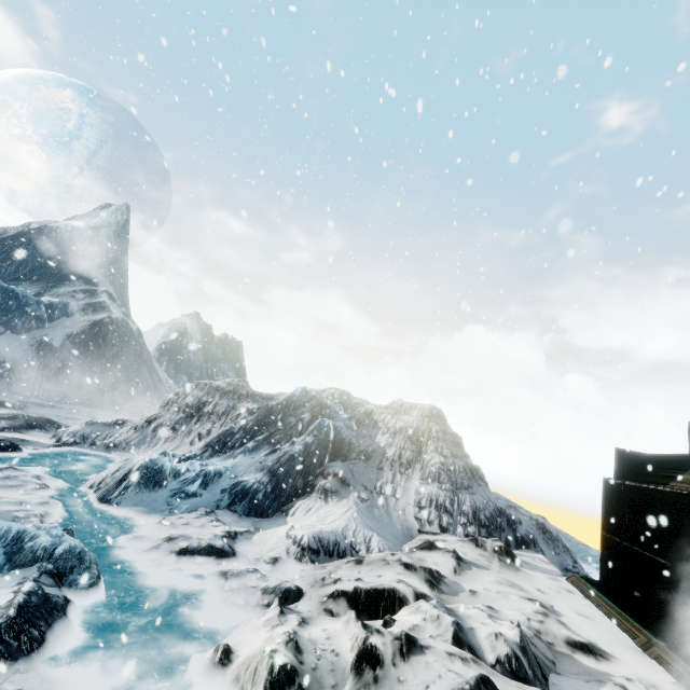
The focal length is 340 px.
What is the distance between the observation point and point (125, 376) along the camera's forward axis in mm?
37906

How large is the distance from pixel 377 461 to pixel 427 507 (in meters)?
2.97

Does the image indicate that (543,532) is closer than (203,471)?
No

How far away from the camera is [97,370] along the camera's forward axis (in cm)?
3575

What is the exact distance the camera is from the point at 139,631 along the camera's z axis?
18.5 ft

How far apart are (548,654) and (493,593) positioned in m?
1.86

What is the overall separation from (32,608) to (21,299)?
42.5 m

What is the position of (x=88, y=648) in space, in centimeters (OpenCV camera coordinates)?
(-370, 439, 499)

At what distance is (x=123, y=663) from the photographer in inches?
193

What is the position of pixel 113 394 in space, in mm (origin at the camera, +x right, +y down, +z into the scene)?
(-24047, 5101, 35875)

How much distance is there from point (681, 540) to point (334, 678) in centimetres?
704

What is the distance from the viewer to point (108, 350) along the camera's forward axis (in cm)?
3772

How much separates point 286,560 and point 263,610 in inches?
103

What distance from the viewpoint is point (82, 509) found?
10062mm

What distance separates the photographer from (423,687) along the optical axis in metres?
4.15

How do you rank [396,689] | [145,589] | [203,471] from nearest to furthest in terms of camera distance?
[396,689] < [145,589] < [203,471]

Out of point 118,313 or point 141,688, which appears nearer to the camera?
point 141,688

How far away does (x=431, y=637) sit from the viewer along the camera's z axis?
5012 millimetres

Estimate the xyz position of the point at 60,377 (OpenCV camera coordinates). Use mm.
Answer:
(-27045, 3130, 32844)

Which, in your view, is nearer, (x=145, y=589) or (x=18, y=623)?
(x=18, y=623)

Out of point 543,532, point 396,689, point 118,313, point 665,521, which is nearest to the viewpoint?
point 396,689

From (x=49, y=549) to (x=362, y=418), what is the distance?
14182 millimetres

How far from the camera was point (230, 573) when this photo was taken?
24.3 feet
